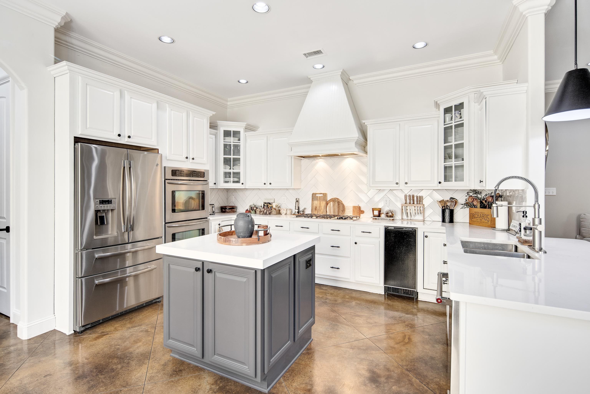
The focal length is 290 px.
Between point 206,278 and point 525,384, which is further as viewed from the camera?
point 206,278

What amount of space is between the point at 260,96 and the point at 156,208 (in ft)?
9.15

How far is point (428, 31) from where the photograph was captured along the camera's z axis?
308cm

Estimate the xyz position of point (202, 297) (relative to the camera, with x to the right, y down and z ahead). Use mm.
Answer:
(-642, 703, 2035)

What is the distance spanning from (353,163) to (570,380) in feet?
11.5

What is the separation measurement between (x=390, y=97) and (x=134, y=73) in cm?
354

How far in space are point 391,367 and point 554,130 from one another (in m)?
3.29

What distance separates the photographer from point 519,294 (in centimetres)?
122

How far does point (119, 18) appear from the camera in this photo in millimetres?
2852

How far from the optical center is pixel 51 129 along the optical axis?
2.72 metres

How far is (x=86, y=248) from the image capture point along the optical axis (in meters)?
2.72

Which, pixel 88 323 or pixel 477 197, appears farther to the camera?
pixel 477 197

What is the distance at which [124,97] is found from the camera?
10.1ft

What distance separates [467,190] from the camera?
3.71 metres

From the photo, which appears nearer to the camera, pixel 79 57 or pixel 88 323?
pixel 88 323

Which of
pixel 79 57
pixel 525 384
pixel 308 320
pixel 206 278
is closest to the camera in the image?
pixel 525 384

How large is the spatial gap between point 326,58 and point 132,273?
340 centimetres

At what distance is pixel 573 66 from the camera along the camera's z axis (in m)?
3.10

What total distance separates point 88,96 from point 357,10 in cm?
266

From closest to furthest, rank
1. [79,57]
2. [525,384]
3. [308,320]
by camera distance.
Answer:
[525,384] → [308,320] → [79,57]

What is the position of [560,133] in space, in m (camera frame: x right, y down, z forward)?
(3.07, -0.73, 3.38)

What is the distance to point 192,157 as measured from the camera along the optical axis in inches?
153

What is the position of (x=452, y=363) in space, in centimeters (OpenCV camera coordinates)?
(75, 79, 139)
